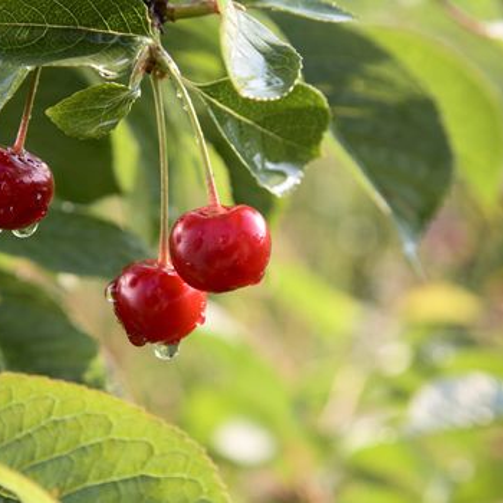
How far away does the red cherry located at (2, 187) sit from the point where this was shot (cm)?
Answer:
34.3 cm
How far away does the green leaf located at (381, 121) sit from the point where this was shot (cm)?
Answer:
46.5 cm
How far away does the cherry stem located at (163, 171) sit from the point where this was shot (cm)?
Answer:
35.2 cm
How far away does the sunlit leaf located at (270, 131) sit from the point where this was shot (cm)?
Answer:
35.0 cm
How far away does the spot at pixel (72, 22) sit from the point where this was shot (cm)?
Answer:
33.3 cm
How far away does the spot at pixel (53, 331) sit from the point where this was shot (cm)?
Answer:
44.8 cm
